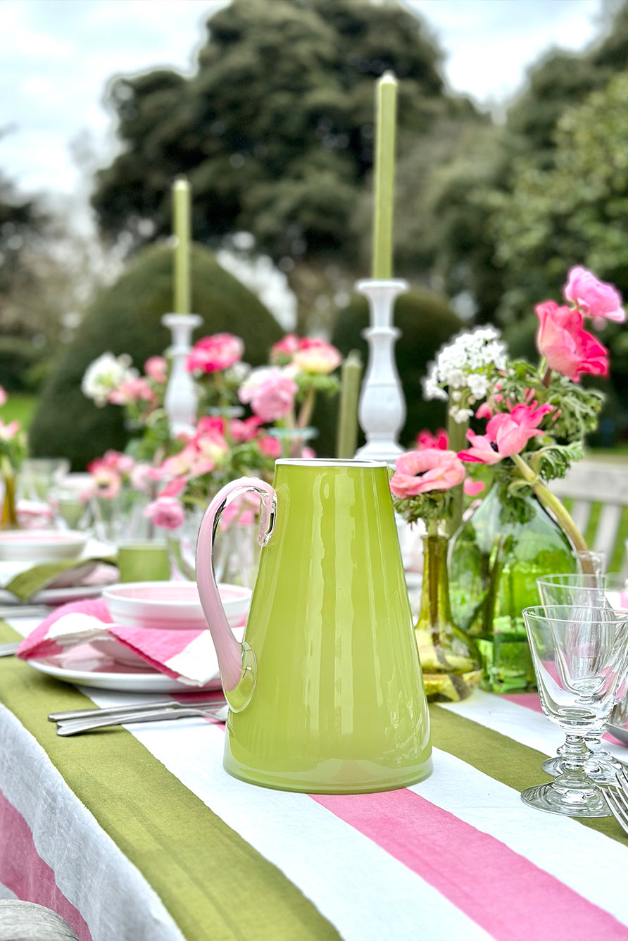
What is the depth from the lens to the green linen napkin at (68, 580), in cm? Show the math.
Opposite edges: (4, 589), (116, 563)
Real size parallel to the image plane ≈ 17.2 cm
Apparent size = √((116 − 4)² + (589 − 563)²) = 115 px
Focal length ≈ 990 px
Depth = focal length × real size ÷ apparent size = 990 × 17.2 ÷ 115 = 148.1 cm
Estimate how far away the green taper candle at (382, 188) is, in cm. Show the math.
Opposite edges: (386, 72), (381, 279)
Real size parallel to the image plane ≈ 29.5 cm
Apparent size = √((386 − 381)² + (279 − 72)²) = 207 px
Depth = focal length × real size ÷ apparent size = 990 × 29.5 ÷ 207 = 141.1 cm
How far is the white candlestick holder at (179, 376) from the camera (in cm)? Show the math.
Opposite edges: (181, 314), (181, 434)
Real size parallel to the image plane ≈ 28.2 cm
Apparent size = 434 − 314 = 120 px
Depth = focal length × real size ÷ apparent size = 990 × 28.2 ÷ 120 = 232.7 cm
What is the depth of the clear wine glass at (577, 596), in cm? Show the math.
Opposite edges: (596, 552), (596, 782)
Real size parallel to the image plane ≈ 21.7 cm
Apparent size = 782 − 552 = 230 px
Depth = focal length × real size ÷ apparent size = 990 × 21.7 ÷ 230 = 93.4 cm
